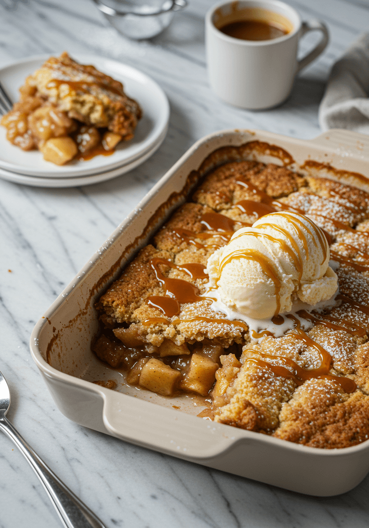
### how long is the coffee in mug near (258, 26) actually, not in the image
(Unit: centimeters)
6.2 cm

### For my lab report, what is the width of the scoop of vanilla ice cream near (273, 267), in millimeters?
71 mm

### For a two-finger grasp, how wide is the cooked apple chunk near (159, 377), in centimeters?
2.2 cm

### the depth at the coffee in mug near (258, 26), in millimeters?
633 mm

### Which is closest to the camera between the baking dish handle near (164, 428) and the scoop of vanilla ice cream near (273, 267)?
the baking dish handle

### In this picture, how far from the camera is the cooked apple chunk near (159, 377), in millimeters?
435 mm

